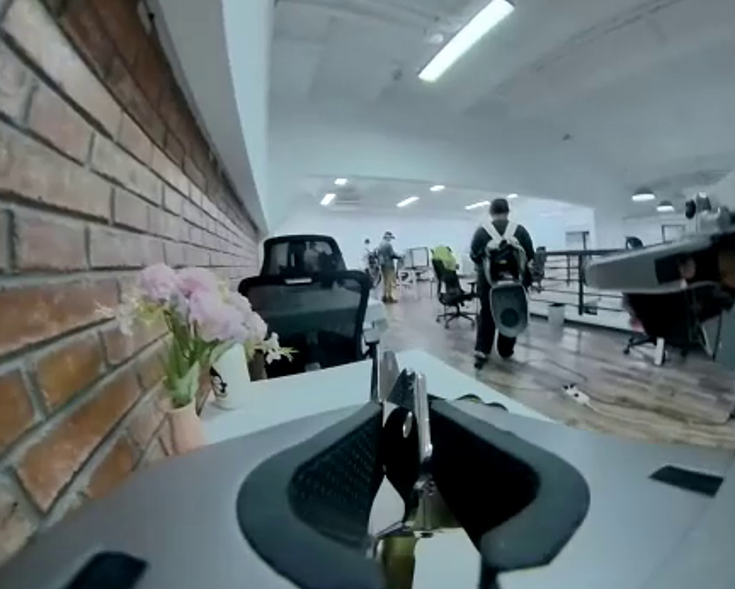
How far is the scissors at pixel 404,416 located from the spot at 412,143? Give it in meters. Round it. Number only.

3.5

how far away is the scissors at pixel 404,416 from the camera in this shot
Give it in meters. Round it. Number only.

0.1

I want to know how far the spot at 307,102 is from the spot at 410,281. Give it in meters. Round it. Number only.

3.5

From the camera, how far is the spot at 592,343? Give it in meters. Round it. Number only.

2.1

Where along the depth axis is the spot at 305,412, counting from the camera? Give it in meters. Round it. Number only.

0.5

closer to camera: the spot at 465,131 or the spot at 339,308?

spot at 339,308

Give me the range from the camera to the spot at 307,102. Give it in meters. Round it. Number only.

2.5

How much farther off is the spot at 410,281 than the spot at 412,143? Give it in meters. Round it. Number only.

2.0

